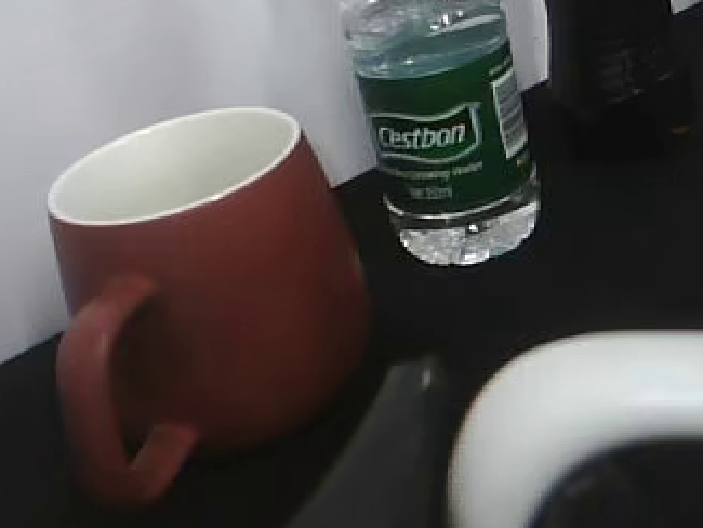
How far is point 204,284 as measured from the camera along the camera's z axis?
0.167m

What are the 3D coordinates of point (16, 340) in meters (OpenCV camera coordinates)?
(-0.071, 0.016, 0.238)

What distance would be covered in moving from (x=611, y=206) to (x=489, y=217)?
0.028 metres

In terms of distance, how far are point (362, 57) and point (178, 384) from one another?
72mm

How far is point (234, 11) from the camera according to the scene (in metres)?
0.242

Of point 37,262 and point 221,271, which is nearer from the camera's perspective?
point 221,271

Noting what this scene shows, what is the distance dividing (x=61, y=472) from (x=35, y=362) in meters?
0.043

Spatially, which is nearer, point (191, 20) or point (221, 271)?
point (221, 271)

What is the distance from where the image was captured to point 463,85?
0.197 meters

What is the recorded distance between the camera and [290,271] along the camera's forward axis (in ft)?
0.568

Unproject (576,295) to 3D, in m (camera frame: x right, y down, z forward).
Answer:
(0.041, 0.006, 0.192)

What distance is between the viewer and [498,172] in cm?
20.4

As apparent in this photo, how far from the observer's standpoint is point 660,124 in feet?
0.746

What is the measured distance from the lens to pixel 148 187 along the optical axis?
199 mm

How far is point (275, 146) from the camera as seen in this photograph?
19.0 centimetres

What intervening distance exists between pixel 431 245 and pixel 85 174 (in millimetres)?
67
